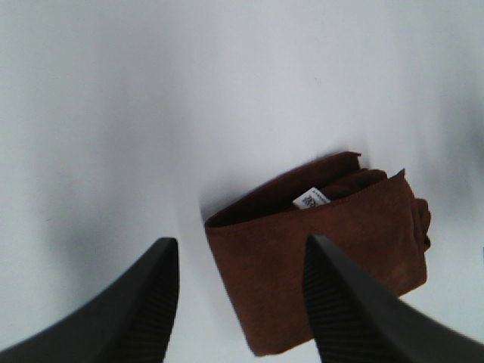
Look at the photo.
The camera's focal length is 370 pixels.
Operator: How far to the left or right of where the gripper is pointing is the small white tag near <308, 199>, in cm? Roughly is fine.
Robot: Looks like 6 centimetres right.
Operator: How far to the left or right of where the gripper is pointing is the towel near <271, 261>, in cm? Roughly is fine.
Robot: Looks like 2 centimetres right.
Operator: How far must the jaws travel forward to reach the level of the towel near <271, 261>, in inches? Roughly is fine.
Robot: Still 4 inches.
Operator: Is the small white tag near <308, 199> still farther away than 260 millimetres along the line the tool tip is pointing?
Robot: no
